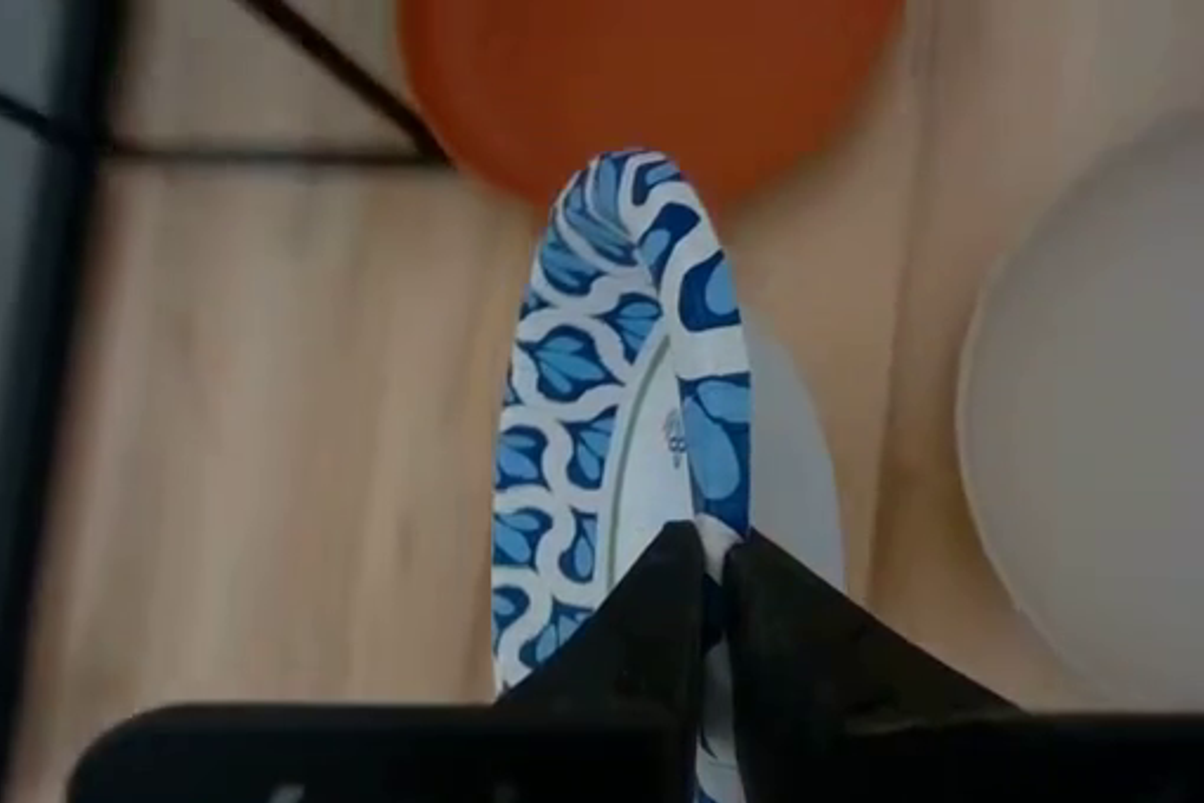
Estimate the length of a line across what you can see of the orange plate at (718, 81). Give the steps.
Real span: about 16.9 cm
Edges: (419, 102), (853, 102)
Apparent span = 853 - 419 = 434 px
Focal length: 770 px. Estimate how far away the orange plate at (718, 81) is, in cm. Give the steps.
Distance = focal length * real span / apparent span = 770 * 16.9 / 434 = 30.0 cm
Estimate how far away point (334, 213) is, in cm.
34.4
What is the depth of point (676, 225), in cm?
11.6
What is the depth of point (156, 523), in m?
0.358
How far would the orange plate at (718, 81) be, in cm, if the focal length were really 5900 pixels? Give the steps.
Distance = focal length * real span / apparent span = 5900 * 16.9 / 434 = 229.7 cm
